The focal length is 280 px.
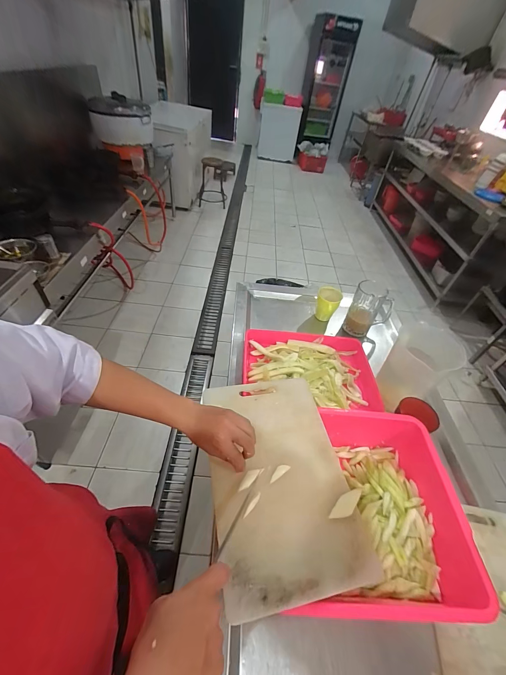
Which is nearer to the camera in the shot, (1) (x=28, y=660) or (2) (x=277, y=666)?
(1) (x=28, y=660)

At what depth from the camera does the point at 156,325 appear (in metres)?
2.11

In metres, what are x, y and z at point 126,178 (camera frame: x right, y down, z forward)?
(-0.945, -1.188, 2.124)

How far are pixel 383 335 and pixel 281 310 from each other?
36.0 centimetres

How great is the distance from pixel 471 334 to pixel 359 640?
2.54 metres

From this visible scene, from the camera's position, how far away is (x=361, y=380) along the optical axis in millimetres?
820

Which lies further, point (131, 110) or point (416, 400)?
point (131, 110)

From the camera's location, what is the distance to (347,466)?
2.093ft

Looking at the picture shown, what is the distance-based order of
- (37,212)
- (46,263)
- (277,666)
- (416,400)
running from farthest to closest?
1. (37,212)
2. (46,263)
3. (416,400)
4. (277,666)

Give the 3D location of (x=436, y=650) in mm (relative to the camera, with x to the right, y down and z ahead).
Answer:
(293, 499, 452)

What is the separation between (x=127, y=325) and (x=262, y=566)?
1.94 m

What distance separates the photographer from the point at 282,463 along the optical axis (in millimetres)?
500

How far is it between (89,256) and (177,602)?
195.6cm

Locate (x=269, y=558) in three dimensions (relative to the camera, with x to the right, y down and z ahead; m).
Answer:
(0.024, 0.317, 0.407)

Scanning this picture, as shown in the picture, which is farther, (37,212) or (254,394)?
(37,212)

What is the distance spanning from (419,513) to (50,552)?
58.3 centimetres

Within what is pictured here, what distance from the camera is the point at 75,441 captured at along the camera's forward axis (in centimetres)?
146.7

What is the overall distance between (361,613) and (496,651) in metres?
0.28

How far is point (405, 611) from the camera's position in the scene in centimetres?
39.0

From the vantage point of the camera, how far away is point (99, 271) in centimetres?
230.5

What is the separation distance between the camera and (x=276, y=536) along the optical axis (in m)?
0.43

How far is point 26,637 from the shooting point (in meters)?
0.19

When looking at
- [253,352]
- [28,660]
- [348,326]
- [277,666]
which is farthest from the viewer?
[348,326]
